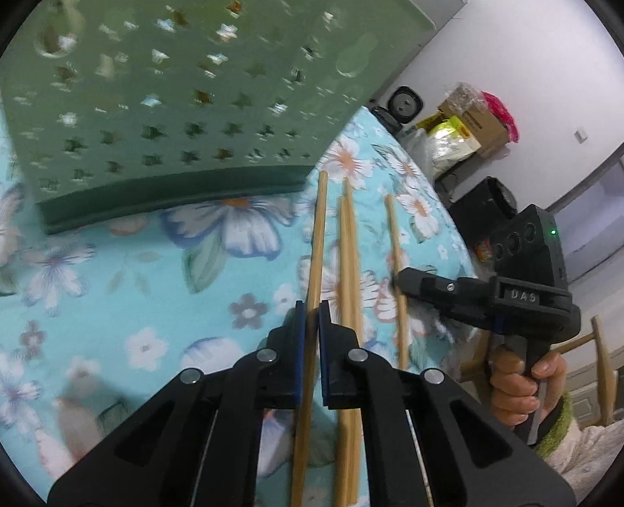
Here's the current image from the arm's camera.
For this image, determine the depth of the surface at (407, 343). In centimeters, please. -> Approximately 15.1 centimeters.
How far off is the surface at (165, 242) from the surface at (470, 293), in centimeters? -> Approximately 18.6 centimeters.
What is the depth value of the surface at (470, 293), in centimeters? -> Approximately 14.1 centimeters.
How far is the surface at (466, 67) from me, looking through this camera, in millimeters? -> Approximately 1241 millimeters.
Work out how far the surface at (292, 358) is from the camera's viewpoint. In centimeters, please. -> Approximately 8.1 centimeters.
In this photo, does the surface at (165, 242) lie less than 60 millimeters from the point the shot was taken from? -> No.
